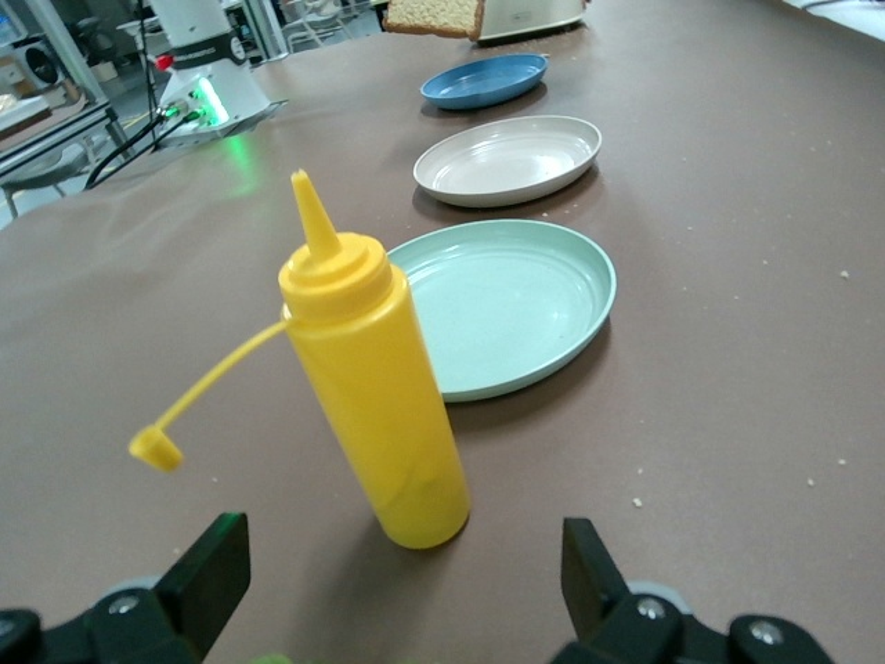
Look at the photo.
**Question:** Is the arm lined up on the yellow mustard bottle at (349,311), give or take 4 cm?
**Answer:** No

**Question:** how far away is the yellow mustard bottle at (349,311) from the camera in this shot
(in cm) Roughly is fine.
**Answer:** Around 17 cm

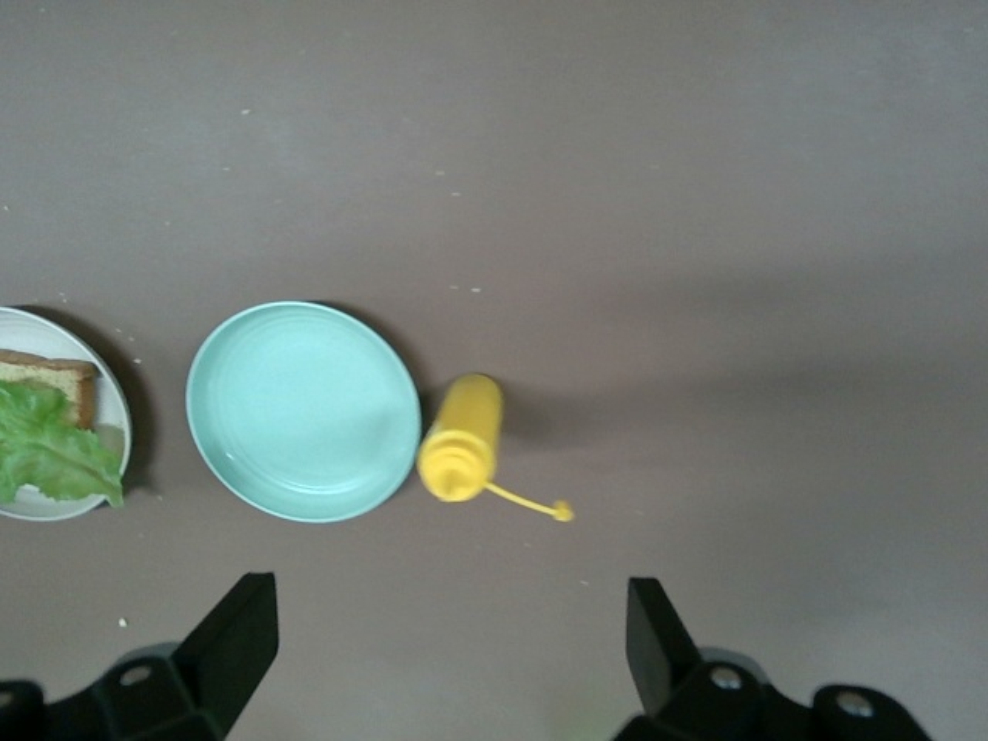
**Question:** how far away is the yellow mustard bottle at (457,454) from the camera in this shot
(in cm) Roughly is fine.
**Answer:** Around 37 cm

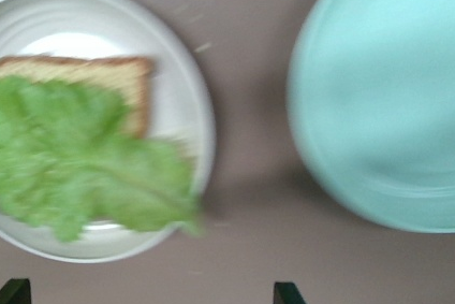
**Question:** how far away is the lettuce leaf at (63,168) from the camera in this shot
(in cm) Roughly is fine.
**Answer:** Around 29 cm

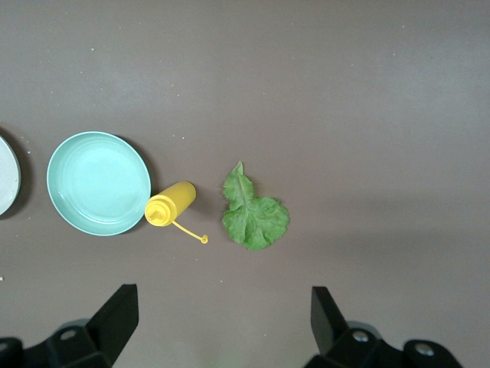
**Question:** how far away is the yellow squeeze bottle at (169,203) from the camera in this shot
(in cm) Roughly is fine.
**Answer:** Around 43 cm

